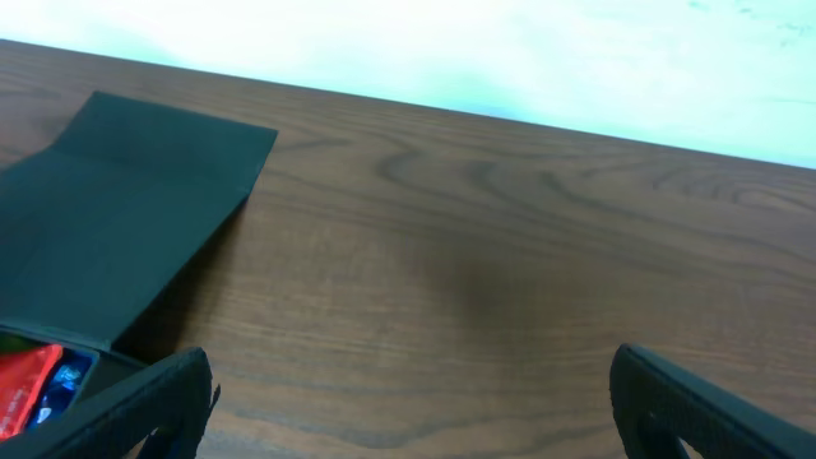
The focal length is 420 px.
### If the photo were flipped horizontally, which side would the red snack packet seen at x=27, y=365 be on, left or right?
right

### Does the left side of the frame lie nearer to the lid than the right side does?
yes

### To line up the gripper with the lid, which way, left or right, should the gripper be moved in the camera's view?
left

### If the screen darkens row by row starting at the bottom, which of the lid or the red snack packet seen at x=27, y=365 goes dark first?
the red snack packet

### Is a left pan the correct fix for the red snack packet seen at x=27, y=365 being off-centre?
yes

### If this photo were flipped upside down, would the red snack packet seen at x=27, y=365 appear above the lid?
yes

